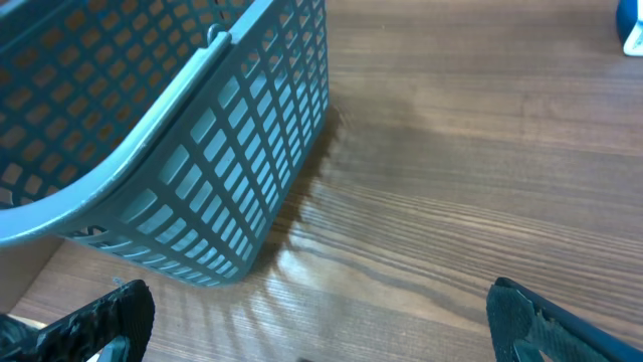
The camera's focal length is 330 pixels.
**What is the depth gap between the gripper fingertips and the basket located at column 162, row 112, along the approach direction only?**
10.7 centimeters

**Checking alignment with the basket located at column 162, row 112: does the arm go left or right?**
left

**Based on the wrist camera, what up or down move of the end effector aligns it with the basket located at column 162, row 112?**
up by 2.8 centimeters

